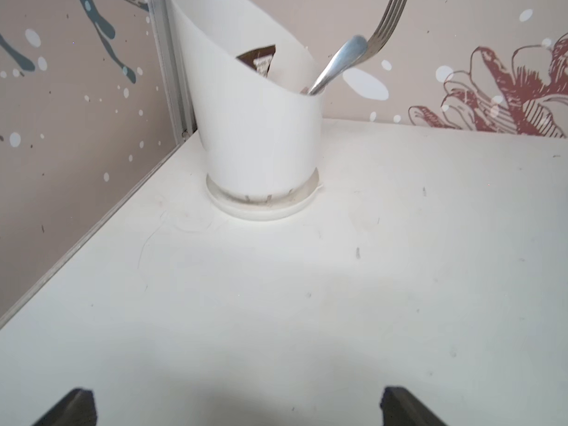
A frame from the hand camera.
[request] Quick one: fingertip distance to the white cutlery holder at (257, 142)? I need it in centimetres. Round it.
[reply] 18 cm
